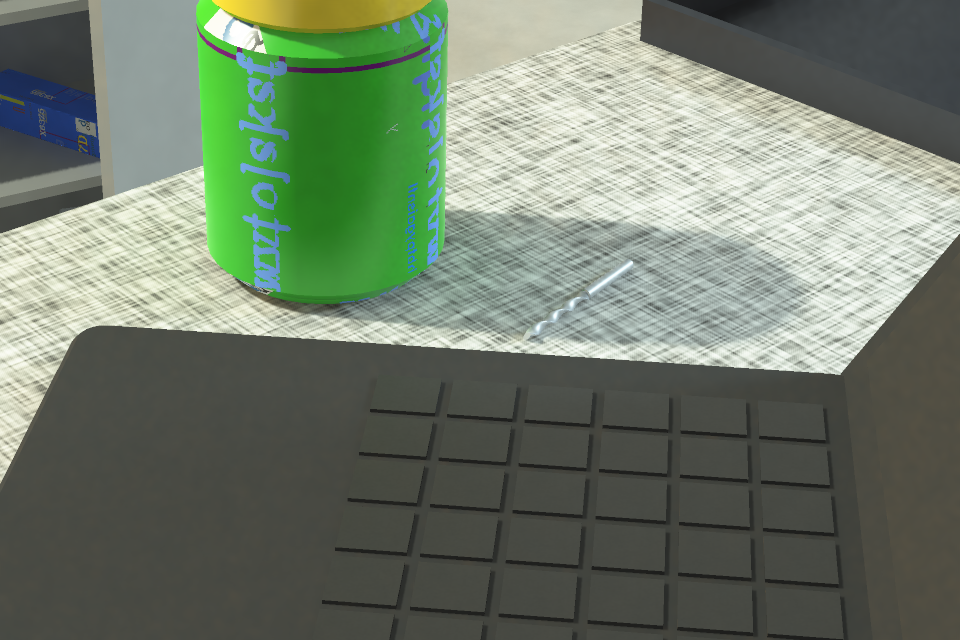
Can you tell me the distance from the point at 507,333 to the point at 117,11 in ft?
3.76

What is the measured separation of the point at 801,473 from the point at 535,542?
0.07 meters

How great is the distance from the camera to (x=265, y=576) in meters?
0.46

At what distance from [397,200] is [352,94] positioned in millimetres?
36

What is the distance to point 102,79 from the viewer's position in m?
1.67

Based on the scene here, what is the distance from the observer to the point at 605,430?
20.23 inches

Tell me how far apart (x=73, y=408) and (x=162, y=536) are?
0.06 meters

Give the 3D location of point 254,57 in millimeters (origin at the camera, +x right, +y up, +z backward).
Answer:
(-58, 68, -547)

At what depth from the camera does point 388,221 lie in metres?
0.57

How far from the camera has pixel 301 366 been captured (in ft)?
1.76

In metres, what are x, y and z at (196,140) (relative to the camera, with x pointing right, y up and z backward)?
(-0.239, 0.152, -1.785)

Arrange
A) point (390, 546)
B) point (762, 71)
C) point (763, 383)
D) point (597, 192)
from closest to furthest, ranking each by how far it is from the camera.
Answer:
point (390, 546), point (763, 383), point (597, 192), point (762, 71)

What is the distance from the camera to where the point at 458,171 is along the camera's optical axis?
2.167 feet

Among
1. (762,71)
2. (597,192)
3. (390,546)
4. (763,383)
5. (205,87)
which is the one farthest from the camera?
(762,71)

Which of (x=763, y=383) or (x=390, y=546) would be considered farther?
(x=763, y=383)

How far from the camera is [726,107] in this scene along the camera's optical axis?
0.71 metres

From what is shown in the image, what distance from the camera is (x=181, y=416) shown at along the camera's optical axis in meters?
0.52

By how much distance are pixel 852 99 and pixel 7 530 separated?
340mm

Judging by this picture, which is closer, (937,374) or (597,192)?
(937,374)

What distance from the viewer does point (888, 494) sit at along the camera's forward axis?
0.48 metres

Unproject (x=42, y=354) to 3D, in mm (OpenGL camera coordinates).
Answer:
(-116, -9, -561)

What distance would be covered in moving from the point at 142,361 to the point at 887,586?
19.7cm
